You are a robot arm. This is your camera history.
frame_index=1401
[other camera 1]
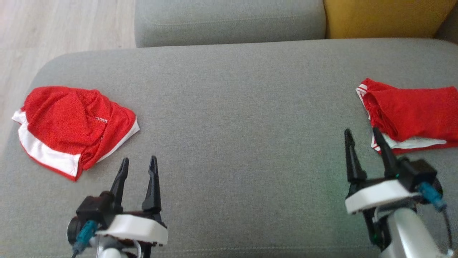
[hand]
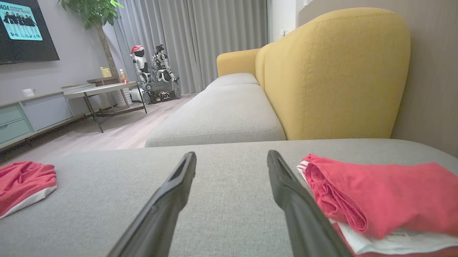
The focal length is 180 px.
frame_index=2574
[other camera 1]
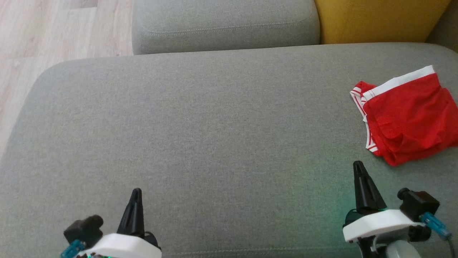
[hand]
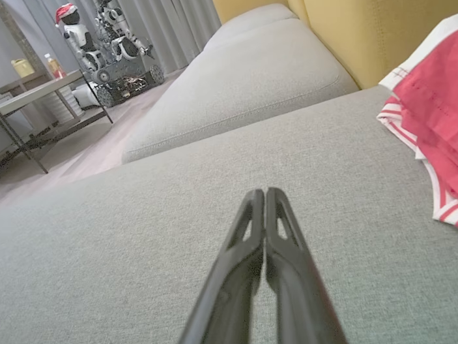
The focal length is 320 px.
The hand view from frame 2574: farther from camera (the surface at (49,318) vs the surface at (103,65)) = the surface at (103,65)
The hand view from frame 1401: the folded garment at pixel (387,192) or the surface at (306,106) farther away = the surface at (306,106)
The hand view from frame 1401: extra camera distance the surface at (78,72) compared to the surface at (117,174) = 215.9 centimetres
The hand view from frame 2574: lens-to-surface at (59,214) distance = 45.7 centimetres
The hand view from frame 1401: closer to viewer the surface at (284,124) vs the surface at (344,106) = the surface at (344,106)
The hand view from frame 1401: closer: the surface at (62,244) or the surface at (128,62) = the surface at (62,244)
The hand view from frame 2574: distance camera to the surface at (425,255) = 18.2 centimetres
